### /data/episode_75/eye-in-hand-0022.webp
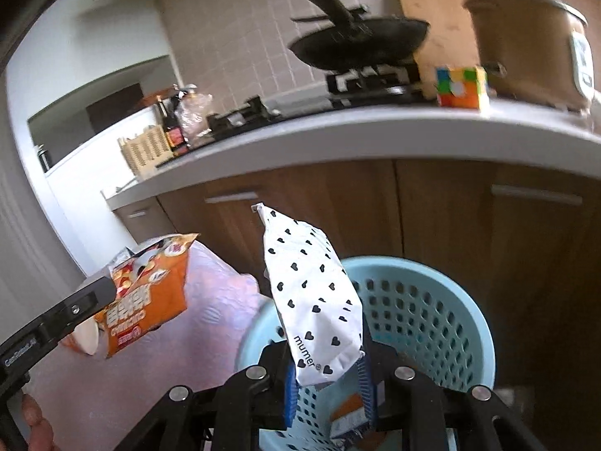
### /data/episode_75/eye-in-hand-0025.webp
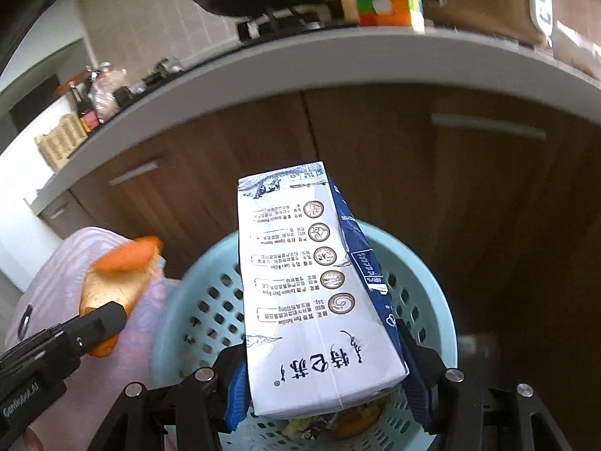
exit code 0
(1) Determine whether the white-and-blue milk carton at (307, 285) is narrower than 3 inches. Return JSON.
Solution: {"answer": true}
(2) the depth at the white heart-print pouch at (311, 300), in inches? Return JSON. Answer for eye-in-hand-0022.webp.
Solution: {"answer_in": 3.8}
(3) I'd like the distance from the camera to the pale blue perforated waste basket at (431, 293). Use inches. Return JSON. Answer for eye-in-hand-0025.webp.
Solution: {"answer_in": 7.4}
